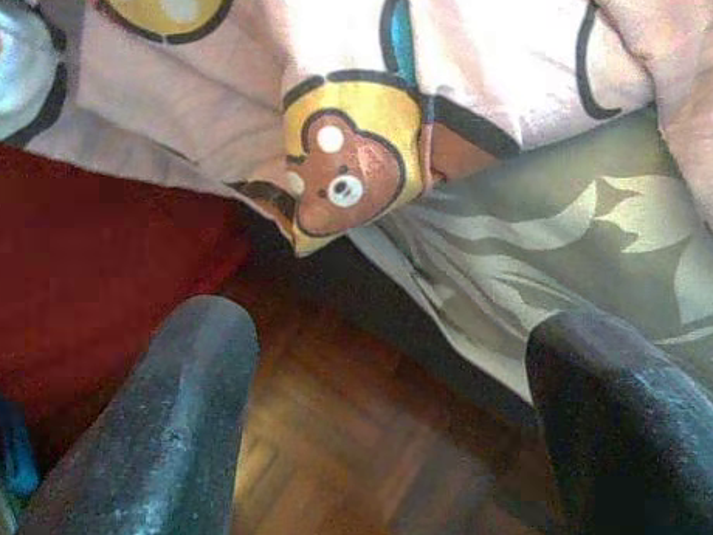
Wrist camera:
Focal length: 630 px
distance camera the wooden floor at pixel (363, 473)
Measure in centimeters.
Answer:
60cm.
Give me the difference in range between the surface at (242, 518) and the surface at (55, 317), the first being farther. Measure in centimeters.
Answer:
10cm.
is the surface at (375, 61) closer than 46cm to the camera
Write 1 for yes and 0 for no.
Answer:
1
